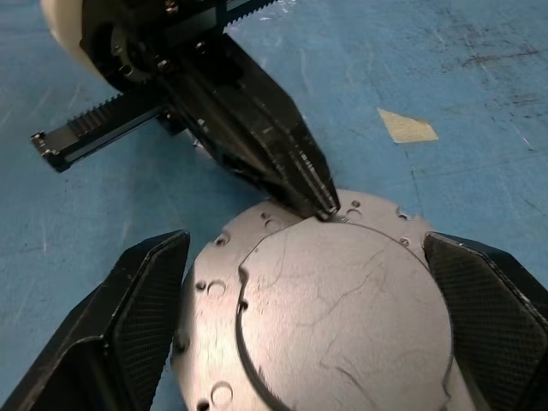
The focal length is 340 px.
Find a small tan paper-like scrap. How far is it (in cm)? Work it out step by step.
Location: (404, 128)
Edges: (385, 125), (437, 139)
Size in pixels = √((437 - 385)² + (139 - 125)²) = 54 px
Physical size ≈ 2.8 cm
Distance from the camera = focal length · physical size / size in pixels = 340 · 2.8 / 54 = 17.6 cm
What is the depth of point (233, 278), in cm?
9.0
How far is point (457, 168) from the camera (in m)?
0.17
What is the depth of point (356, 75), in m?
0.21
